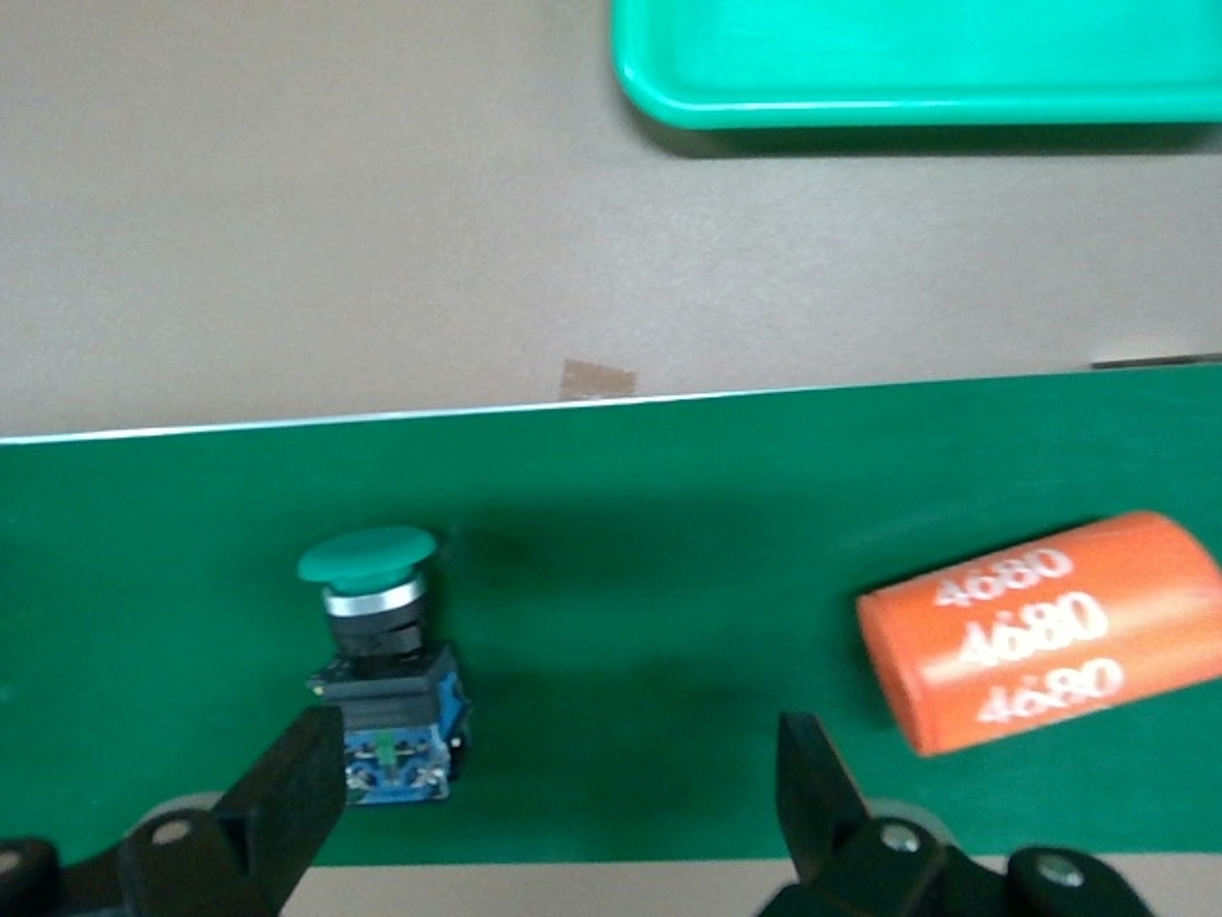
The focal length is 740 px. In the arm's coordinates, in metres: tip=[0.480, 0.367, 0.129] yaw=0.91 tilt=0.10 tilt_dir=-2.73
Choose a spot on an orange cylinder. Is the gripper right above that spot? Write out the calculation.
Orange cylinder: at (1089, 619)
Where the gripper would land: (597, 638)
Gap right in the picture ~ 0.134 m
Gap up in the picture ~ 0.014 m
Picture right, in the arm's axes = (cos(yaw), sin(yaw)) = (cos(0.91), sin(0.91)) = (0.614, 0.790)
Picture up, in the arm's axes = (-sin(yaw), cos(yaw)) = (-0.790, 0.614)
Move = gap right * picture right + gap up * picture up = 0.134 * (0.614, 0.790) + 0.014 * (-0.790, 0.614) = (0.071, 0.114) m
Target = tip + move = (0.480, 0.367) + (0.071, 0.114) = (0.551, 0.481) m
Distance to move = sqrt(0.071**2 + 0.114**2) = 0.134 m
Lined up (within 0.02 m)? 0.134 >= 0.02, so no
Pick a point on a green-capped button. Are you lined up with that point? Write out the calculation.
Green-capped button: at (367, 562)
Where the gripper would land: (597, 638)
Gap right in the picture ~ -0.063 m
Gap up in the picture ~ 0.028 m
Picture right, in the arm's axes = (cos(yaw), sin(yaw)) = (cos(0.91), sin(0.91)) = (0.614, 0.790)
Picture up, in the arm's axes = (-sin(yaw), cos(yaw)) = (-0.790, 0.614)
Move = gap right * picture right + gap up * picture up = -0.063 * (0.614, 0.790) + 0.028 * (-0.790, 0.614) = (-0.061, -0.033) m
Target = tip + move = (0.480, 0.367) + (-0.061, -0.033) = (0.419, 0.334) m
Distance to move = sqrt((-0.061)**2 + (-0.033)**2) = 0.069 m
Lined up (within 0.02 m)? 0.069 >= 0.02, so no
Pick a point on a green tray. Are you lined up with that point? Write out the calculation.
Green tray: at (707, 65)
Where the gripper would land: (597, 638)
Gap right in the picture ~ 0.038 m
Gap up in the picture ~ 0.199 m
Picture right, in the arm's axes = (cos(yaw), sin(yaw)) = (cos(0.91), sin(0.91)) = (0.614, 0.790)
Picture up, in the arm's axes = (-sin(yaw), cos(yaw)) = (-0.790, 0.614)
Move = gap right * picture right + gap up * picture up = 0.038 * (0.614, 0.790) + 0.199 * (-0.790, 0.614) = (-0.134, 0.152) m
Target = tip + move = (0.480, 0.367) + (-0.134, 0.152) = (0.346, 0.519) m
Distance to move = sqrt((-0.134)**2 + 0.152**2) = 0.203 m
Lined up (within 0.02 m)? 0.203 >= 0.02, so no
